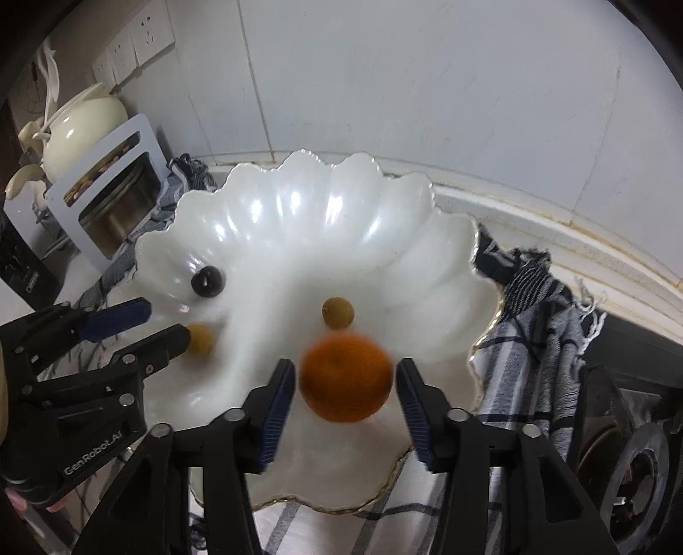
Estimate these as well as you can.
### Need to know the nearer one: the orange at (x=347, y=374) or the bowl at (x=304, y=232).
orange

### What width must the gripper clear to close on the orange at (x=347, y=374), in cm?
4.0

